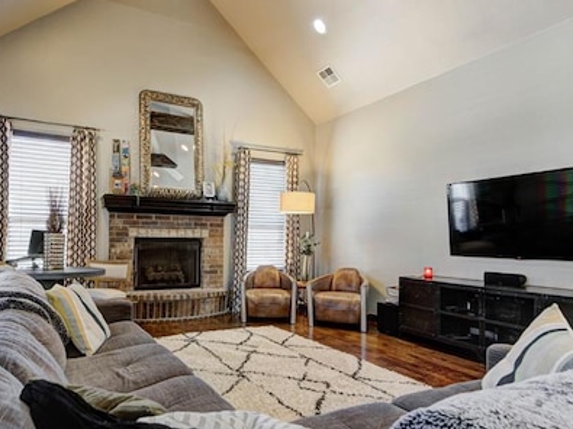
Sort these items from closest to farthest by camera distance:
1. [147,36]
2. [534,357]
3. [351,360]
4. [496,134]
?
[534,357]
[351,360]
[496,134]
[147,36]

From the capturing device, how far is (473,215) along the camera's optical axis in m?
4.28

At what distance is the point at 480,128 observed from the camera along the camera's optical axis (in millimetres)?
4394

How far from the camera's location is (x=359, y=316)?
483 centimetres

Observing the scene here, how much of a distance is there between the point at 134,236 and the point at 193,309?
124 cm

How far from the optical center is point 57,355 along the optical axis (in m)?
1.49

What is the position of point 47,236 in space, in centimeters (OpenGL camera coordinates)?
(-204, -19, -323)

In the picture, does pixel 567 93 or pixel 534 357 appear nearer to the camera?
pixel 534 357

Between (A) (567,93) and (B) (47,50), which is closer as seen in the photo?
(A) (567,93)

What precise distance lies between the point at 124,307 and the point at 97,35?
381 cm

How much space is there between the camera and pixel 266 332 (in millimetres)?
4394

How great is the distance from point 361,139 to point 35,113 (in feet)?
13.3

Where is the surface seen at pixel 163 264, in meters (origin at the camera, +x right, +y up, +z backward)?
(-1.65, -0.67, -5.22)

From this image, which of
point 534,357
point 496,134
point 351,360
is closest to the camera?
point 534,357

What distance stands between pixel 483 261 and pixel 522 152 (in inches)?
41.3

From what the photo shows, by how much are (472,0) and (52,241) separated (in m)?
4.20

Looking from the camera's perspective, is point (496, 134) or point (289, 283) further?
point (289, 283)

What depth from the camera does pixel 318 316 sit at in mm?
4950

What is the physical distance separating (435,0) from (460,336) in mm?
3117

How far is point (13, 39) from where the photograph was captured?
4.41 m

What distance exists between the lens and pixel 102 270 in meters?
3.36

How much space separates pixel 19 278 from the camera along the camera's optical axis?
1.86 m

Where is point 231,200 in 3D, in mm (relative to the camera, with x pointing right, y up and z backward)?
(-796, 173, -5671)
